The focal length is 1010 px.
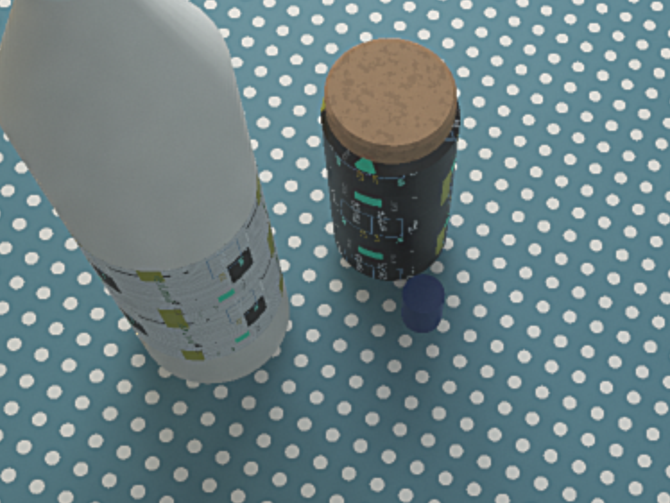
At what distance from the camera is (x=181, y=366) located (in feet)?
1.861

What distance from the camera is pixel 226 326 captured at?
1.711 ft

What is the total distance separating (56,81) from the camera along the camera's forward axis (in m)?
0.360

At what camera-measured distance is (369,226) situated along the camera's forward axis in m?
0.547

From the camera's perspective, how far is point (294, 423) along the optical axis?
1.893 feet

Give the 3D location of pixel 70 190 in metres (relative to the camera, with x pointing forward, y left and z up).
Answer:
(0.393, 0.097, 0.022)

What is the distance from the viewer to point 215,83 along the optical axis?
0.388 meters

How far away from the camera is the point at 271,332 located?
1.872ft

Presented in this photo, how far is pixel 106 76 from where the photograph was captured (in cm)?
35.8

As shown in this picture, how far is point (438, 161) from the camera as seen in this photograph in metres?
0.498
